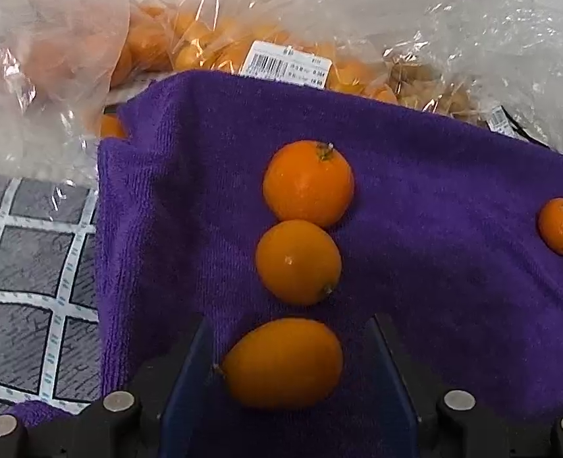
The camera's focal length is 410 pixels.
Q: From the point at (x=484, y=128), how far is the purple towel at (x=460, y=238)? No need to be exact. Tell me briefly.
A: They're about 11 cm apart.
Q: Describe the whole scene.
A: Several orange citrus fruits rest on a purple towel, with three of them lined up near the middle and another at the right edge. Clear plastic bags holding more orange items lie behind the towel, and a grey checked cloth shows at the left. Dark gripper fingers reach in from the bottom of the view.
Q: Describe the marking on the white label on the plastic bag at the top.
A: It has a printed barcode with small lines of text beside it.
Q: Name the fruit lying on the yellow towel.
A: The towel is purple; the fruit on it are orange citrus.
